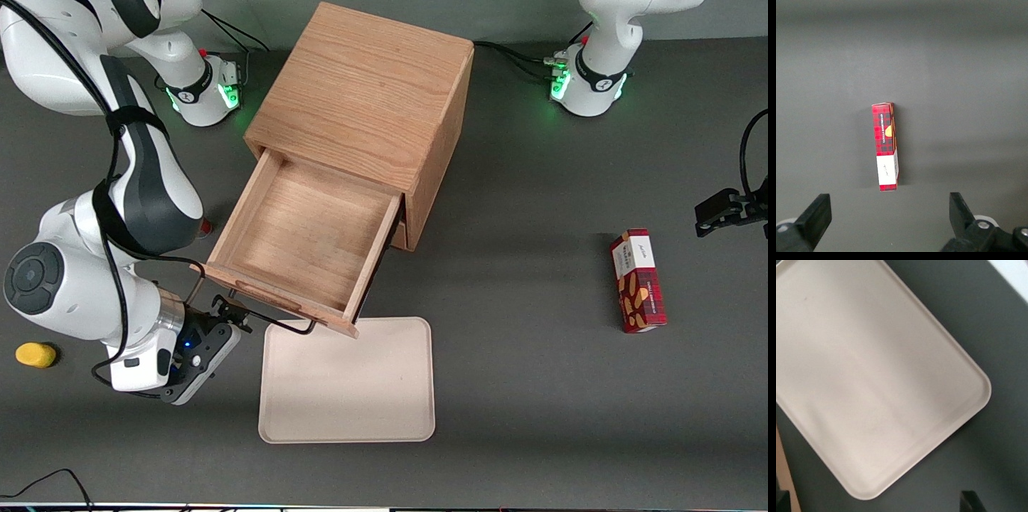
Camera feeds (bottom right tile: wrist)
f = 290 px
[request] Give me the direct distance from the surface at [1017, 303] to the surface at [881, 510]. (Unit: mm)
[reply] ~381 millimeters.
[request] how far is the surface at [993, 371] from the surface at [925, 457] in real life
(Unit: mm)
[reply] ~167 millimeters.
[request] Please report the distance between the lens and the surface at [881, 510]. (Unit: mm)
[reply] ~432 millimeters.
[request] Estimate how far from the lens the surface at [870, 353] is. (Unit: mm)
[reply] ~455 millimeters.
